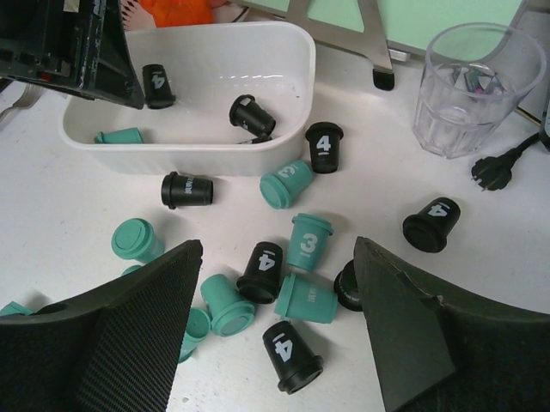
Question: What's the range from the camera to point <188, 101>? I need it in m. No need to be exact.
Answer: approx. 0.40 meters

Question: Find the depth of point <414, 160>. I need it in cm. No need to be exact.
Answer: approx. 33 centimeters

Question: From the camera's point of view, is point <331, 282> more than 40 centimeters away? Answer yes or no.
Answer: no

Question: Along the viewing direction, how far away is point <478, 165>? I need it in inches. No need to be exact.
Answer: approx. 12 inches

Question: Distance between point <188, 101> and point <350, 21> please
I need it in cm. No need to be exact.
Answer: approx. 20 centimeters

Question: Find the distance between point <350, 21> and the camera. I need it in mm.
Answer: approx. 342 millimeters

